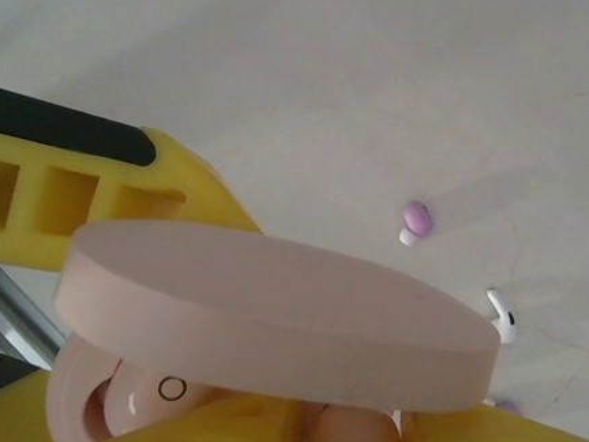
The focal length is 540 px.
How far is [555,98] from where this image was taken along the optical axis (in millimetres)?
315

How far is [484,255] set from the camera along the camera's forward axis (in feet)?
1.052

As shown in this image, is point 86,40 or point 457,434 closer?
point 457,434

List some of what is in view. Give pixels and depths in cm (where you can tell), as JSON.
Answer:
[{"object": "white earbud", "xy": [502, 319]}, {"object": "pink earbud", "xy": [352, 441], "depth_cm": 8.3}, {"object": "purple earbud", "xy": [415, 216], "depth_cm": 32.0}]

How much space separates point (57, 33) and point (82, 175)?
338mm

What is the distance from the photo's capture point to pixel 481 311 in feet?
1.049

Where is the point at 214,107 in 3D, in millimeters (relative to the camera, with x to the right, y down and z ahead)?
(-51, -74, 355)

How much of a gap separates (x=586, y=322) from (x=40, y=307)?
1.160 ft

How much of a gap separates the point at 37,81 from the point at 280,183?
7.25 inches

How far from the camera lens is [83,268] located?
0.197 ft

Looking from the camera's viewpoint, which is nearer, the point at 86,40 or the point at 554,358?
the point at 554,358

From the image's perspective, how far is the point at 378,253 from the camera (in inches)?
13.12

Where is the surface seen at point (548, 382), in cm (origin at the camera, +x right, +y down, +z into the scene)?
(15.4, 9.8, 31.2)

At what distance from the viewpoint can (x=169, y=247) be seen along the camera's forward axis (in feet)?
0.227

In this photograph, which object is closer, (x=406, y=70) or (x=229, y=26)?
(x=406, y=70)

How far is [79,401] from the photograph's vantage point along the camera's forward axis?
8.5 centimetres

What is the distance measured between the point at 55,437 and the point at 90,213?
0.035 m

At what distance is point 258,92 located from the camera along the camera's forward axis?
0.350 meters
